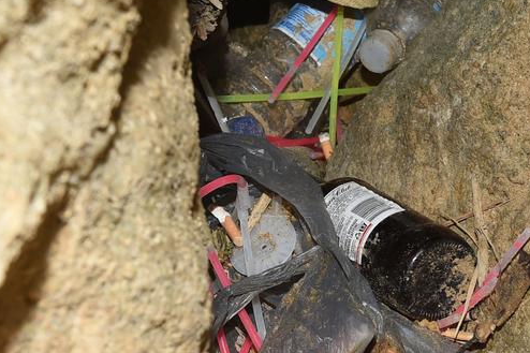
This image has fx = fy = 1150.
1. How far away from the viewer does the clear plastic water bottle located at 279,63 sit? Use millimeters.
928 mm, roughly.
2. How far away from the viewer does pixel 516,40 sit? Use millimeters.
740 mm, roughly.
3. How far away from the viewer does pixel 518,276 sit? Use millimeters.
730 mm, roughly.
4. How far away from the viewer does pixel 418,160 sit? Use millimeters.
811 mm, roughly.
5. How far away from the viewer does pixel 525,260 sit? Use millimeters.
731 mm, roughly.
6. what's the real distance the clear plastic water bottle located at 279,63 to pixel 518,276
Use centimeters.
The distance is about 30.4 cm.
